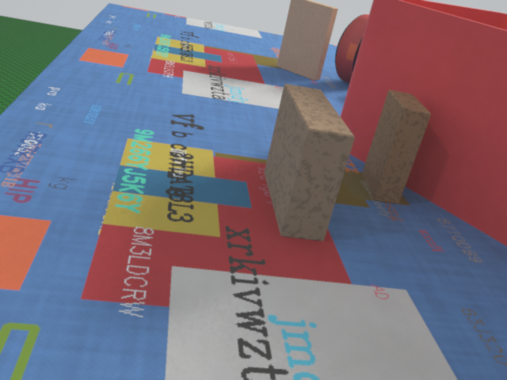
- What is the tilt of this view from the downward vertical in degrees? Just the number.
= 64
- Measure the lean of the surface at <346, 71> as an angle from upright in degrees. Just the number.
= 34
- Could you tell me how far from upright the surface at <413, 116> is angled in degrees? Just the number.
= 0
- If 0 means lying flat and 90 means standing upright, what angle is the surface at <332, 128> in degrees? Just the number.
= 1
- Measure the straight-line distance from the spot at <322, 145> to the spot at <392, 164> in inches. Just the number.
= 4
